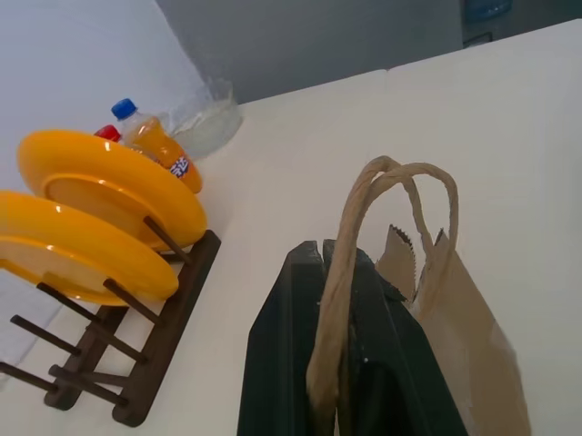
Measured from the camera, pixel (165, 370) is 32.9 centimetres away.
The Euclidean distance from pixel (62, 257) to pixel (176, 295) measures 12.3 centimetres.
In camera coordinates, pixel (30, 394) has a depth of 38.0 centimetres.
Between pixel (176, 295) and pixel (62, 257), the one closer to the camera is pixel (62, 257).
Along the camera's viewing axis, pixel (32, 142) is 30.0 centimetres out.
The extra depth of pixel (170, 162) over pixel (130, 362) is 14.5 centimetres.
